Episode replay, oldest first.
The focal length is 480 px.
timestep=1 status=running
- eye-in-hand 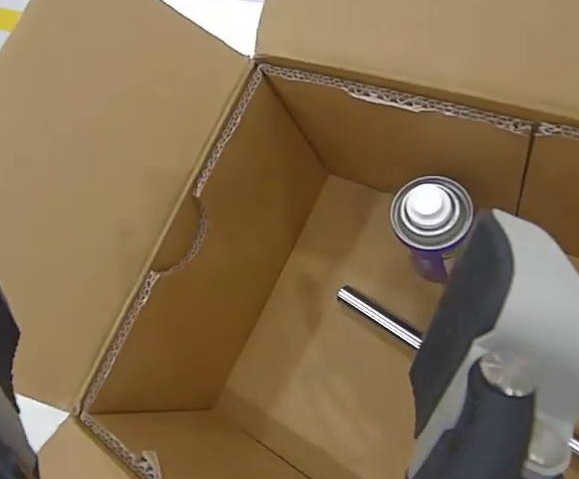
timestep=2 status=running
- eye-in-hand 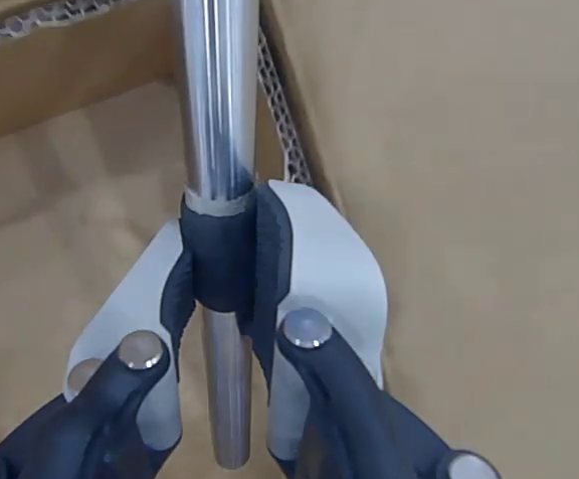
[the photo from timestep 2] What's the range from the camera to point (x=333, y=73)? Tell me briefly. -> Depth: 11.4 cm.
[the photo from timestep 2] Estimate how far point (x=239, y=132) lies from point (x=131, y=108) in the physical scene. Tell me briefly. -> Around 18.8 cm.
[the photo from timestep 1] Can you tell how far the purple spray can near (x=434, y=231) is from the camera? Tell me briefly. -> I'd estimate 26.9 cm.
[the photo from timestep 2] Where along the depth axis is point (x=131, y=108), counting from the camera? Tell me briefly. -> About 26.1 cm from the camera.
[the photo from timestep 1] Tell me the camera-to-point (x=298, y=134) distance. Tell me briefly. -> That's 34.6 cm.
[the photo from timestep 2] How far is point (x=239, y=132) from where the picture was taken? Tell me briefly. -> Roughly 9.7 cm from the viewpoint.
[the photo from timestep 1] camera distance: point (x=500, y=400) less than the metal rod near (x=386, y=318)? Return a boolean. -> true
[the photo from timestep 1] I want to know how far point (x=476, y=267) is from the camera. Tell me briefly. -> The camera is 9.7 cm from point (x=476, y=267).
